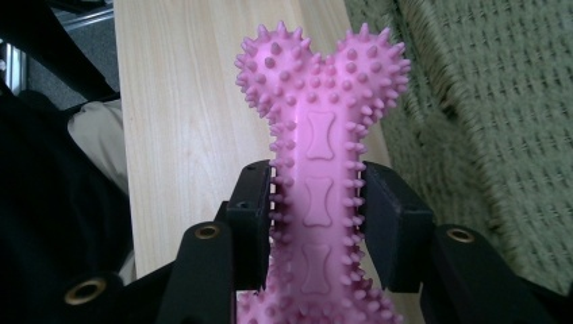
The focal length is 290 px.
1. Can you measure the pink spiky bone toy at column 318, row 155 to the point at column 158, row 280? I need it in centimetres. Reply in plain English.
The distance from the pink spiky bone toy at column 318, row 155 to the point at column 158, row 280 is 4.5 centimetres.
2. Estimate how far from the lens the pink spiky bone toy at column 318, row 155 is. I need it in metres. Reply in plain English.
The pink spiky bone toy at column 318, row 155 is at a depth of 0.074 metres.
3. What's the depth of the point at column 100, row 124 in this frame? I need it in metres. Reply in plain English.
Along the camera's viewing axis, the point at column 100, row 124 is 0.372 metres out.
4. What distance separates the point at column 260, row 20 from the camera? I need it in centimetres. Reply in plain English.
The point at column 260, row 20 lies at roughly 29.1 centimetres from the camera.
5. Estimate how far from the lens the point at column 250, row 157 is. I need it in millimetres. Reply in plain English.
The depth of the point at column 250, row 157 is 260 millimetres.
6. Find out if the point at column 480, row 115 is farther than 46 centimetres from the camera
Nope
